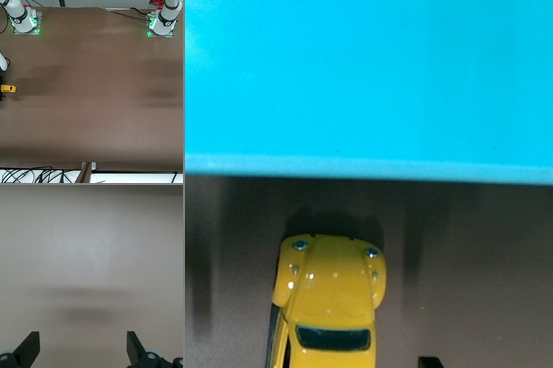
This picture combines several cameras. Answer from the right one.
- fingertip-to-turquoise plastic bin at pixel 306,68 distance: 12.8 cm
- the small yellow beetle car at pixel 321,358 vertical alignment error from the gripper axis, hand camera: up 0.4 cm
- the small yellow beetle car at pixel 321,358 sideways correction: right 0.8 cm
